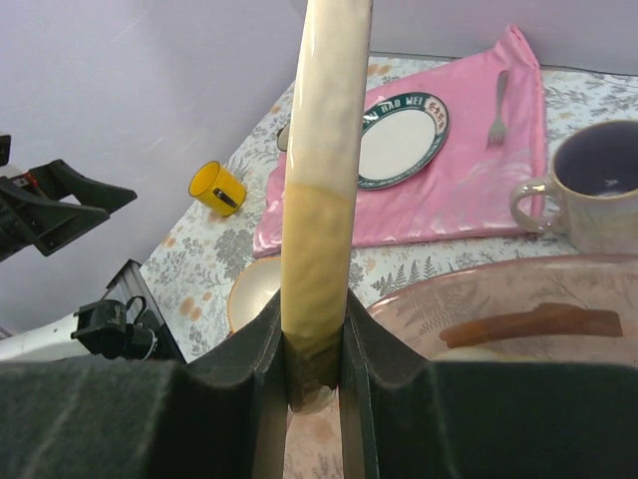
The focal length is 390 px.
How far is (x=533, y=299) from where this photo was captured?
0.308 m

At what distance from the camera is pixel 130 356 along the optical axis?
0.710 m

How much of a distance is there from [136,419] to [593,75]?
65.8 centimetres

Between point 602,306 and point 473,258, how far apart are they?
195mm

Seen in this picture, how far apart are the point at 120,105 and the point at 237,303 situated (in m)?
0.591

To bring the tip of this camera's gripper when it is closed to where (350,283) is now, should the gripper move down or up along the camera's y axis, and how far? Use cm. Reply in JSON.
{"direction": "down", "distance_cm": 3.9}

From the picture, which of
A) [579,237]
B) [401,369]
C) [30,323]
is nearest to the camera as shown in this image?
[401,369]

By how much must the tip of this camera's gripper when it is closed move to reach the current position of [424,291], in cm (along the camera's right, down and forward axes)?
(8.8, 2.0, 17.3)

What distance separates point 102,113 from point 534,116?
80.6cm

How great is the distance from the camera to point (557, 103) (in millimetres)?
523

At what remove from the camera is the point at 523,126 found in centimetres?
52.0

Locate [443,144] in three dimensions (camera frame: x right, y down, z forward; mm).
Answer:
(182, -147, 575)

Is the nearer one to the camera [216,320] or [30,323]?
[216,320]

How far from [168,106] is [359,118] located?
91.1 centimetres

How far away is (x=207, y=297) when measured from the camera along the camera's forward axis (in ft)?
2.422

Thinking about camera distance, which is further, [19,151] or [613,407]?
[19,151]

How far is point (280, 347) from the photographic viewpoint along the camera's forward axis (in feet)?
0.305

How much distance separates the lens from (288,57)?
3.248 feet

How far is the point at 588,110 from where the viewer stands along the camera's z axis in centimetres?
49.3

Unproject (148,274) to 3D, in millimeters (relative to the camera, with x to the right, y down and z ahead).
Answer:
(-399, 72, 908)

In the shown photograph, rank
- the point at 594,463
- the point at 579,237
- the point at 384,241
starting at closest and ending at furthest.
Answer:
the point at 594,463 < the point at 579,237 < the point at 384,241

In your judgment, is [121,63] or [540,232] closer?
[540,232]

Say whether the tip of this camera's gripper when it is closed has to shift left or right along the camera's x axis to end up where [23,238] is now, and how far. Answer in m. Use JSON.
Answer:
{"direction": "left", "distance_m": 0.368}

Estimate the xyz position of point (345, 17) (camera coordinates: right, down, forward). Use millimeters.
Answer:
(6, -48, 82)

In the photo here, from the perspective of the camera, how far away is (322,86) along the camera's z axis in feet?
0.273

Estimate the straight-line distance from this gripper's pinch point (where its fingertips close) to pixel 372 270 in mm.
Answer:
416

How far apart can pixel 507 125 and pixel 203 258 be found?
23.70 inches
